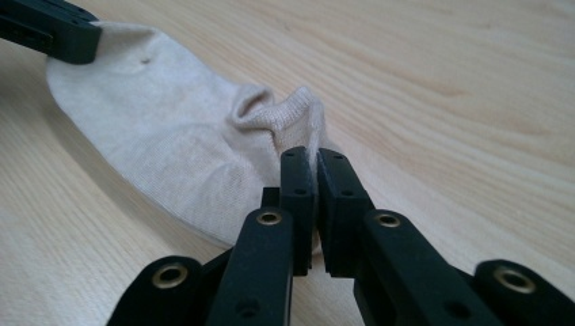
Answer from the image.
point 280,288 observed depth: 5.2 centimeters
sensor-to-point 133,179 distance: 11.6 centimeters
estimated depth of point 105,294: 11.7 centimeters
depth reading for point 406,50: 21.8 centimeters
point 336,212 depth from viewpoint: 7.6 centimeters
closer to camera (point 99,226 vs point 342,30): point 99,226
